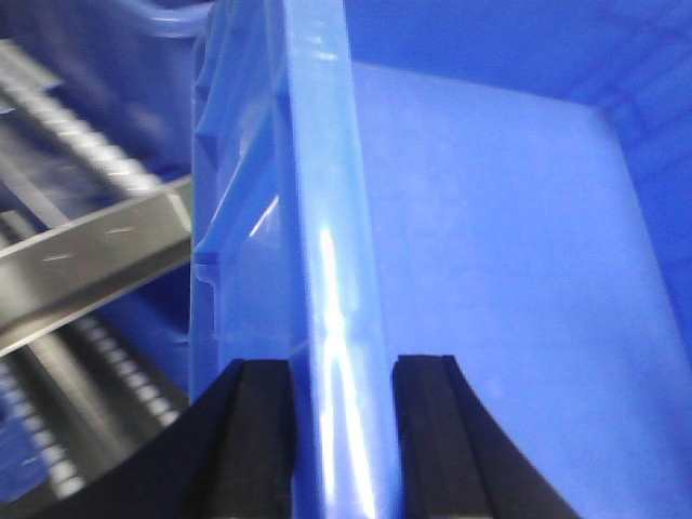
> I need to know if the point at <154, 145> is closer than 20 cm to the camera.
no
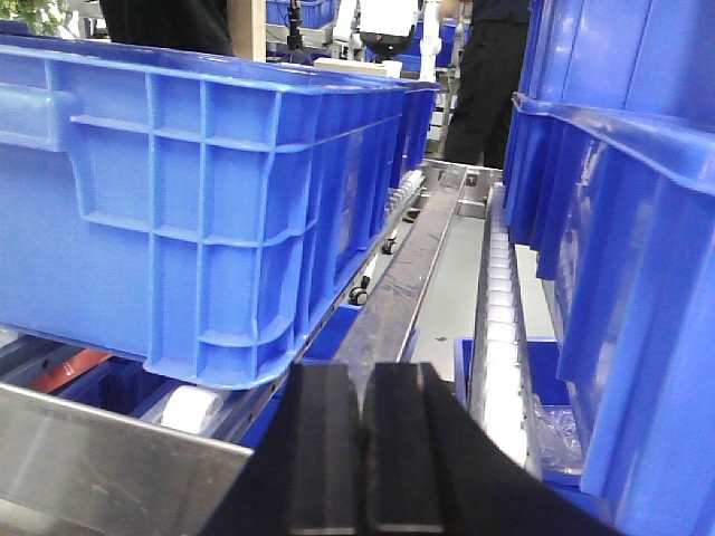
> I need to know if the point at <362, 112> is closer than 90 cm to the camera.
yes
